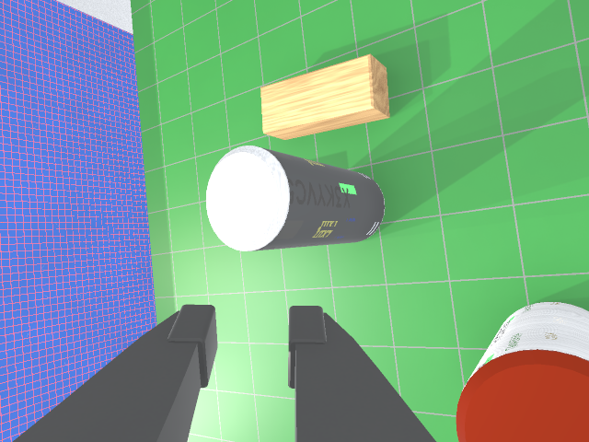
As far as I can tell, the block at <326, 98> is 0.297 meters from the camera.
Out of the surface at <174, 311> and the can at <289, 202>, the one further from the camera is the surface at <174, 311>.
Straight-line distance, the block at <326, 98> to the can at <289, 202>: 0.128 meters.
